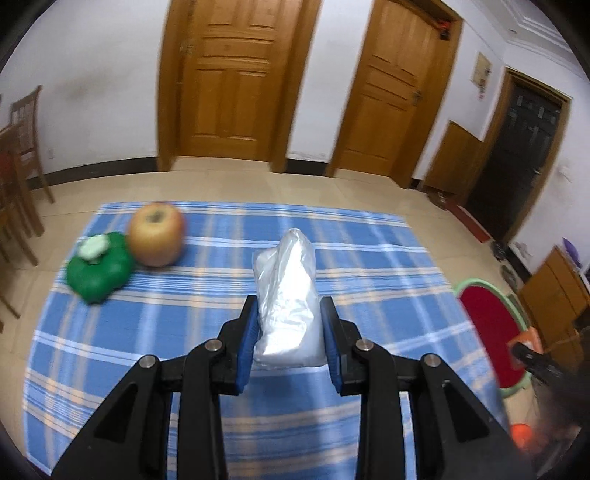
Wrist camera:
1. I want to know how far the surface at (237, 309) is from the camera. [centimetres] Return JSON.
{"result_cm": 20.3}
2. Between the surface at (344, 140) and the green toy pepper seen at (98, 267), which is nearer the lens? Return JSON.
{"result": "green toy pepper seen at (98, 267)"}
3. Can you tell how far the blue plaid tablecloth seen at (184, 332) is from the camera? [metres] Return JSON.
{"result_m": 0.173}
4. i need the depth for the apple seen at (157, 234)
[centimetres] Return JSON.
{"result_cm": 18.8}
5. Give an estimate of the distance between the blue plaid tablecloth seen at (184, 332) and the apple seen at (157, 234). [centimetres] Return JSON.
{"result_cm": 9.4}
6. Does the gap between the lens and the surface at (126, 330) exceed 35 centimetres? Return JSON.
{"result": false}
